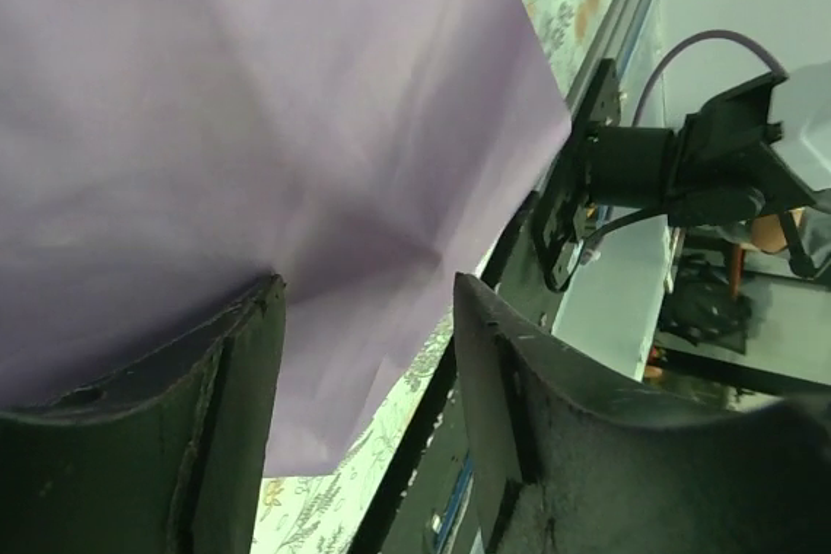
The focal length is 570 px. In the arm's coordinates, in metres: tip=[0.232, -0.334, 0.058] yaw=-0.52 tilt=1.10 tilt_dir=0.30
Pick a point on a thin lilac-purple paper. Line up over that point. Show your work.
Thin lilac-purple paper: pixel (187, 79)
Going straight down, the gripper lands at: (258, 269)
Gap right in the picture ≈ -0.023 m
Gap up in the picture ≈ 0.055 m
Picture right, in the arm's axes = (cos(yaw), sin(yaw)) = (cos(-0.52), sin(-0.52)) = (0.868, -0.497)
Picture up, in the arm's axes = (-sin(yaw), cos(yaw)) = (0.497, 0.868)
Move = gap right × picture right + gap up × picture up = -0.023 × (0.868, -0.497) + 0.055 × (0.497, 0.868) = (0.007, 0.059) m
Target = tip + move = (0.232, -0.334) + (0.007, 0.059) = (0.239, -0.275) m
Distance to move = √(0.007² + 0.059²) = 0.059 m
Lined up before moving (within 0.02 m)? 0.059 ≥ 0.02, so no
